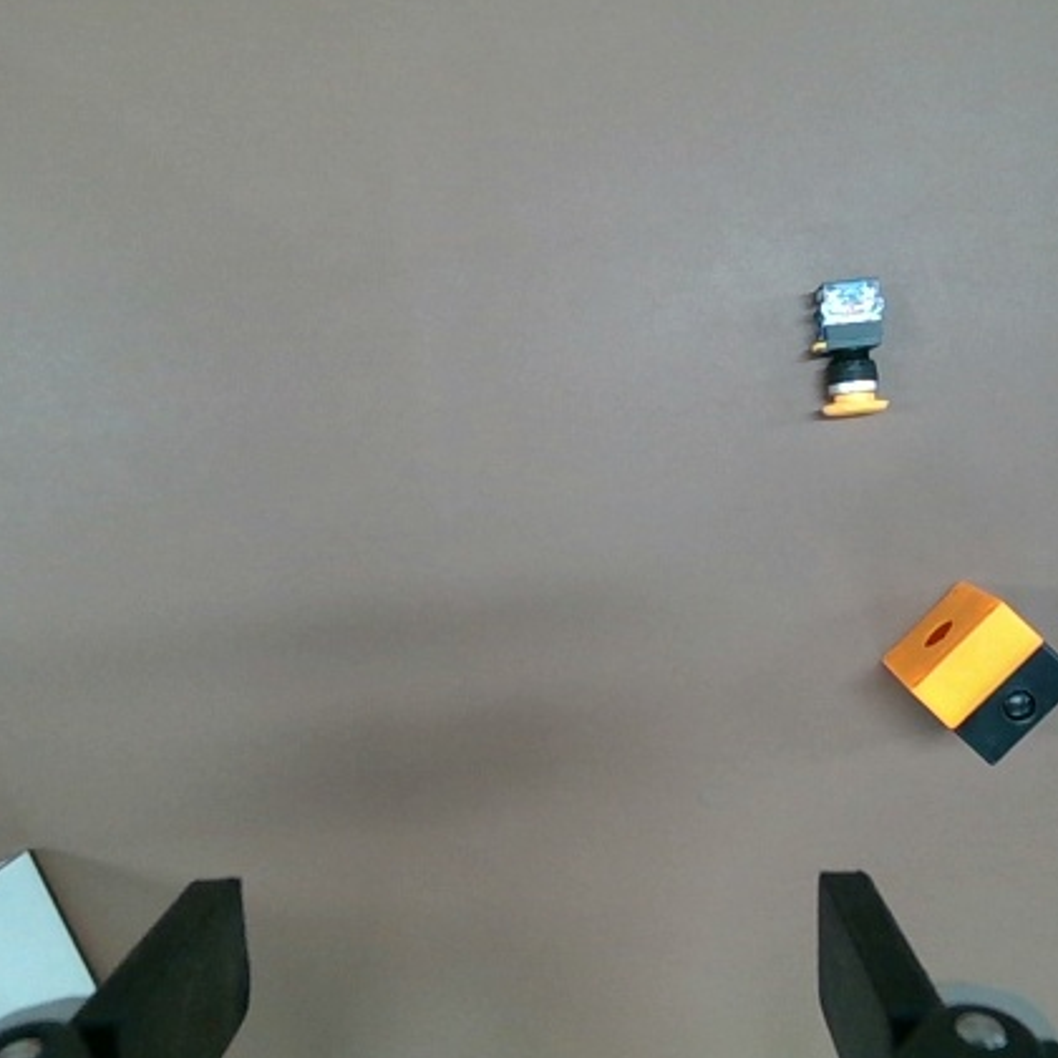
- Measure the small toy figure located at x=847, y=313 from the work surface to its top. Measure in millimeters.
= 26
